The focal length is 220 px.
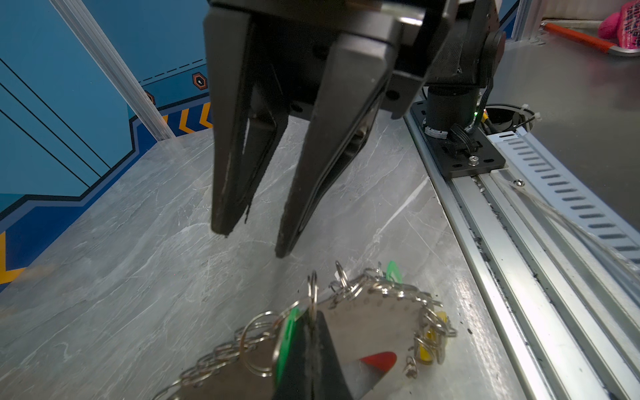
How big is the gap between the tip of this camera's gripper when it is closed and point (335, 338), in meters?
0.019

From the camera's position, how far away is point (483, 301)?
19.1 cm

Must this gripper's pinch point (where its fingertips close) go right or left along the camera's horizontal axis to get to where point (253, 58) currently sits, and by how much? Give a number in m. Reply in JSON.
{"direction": "left", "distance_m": 0.021}

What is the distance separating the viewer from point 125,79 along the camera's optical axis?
0.643m

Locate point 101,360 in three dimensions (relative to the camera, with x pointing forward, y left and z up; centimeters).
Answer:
(24.1, 22.7, -16.6)

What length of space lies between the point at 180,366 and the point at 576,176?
443 millimetres

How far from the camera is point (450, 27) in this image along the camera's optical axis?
0.075 metres

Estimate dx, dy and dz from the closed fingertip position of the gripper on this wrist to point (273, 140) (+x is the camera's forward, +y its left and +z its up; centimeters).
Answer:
(3.0, 2.1, 7.9)

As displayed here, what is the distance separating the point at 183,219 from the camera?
37.9 cm

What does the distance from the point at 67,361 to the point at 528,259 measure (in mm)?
488

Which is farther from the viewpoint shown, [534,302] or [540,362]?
[534,302]

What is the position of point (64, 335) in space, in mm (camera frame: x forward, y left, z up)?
(278, 306, -162)

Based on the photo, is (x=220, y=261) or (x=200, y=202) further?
(x=200, y=202)

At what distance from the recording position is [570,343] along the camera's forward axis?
0.515 ft

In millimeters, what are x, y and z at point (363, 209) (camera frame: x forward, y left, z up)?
(287, -66, -17)

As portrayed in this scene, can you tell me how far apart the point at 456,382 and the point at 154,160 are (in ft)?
2.354

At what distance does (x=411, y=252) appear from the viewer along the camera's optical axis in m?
0.231

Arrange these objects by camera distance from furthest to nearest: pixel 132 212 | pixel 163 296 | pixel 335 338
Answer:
pixel 132 212 > pixel 163 296 > pixel 335 338

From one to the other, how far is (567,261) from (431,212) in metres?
0.109

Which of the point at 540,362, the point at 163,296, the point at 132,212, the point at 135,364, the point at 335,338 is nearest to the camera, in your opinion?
the point at 335,338

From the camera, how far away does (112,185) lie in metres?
0.564

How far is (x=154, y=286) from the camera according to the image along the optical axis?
29.4 centimetres

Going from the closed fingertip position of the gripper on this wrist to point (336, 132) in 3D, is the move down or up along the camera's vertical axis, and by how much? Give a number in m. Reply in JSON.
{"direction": "up", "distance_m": 0.072}

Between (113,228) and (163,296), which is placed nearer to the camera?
(163,296)

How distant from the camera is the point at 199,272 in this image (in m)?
0.290

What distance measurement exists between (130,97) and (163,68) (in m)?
0.138
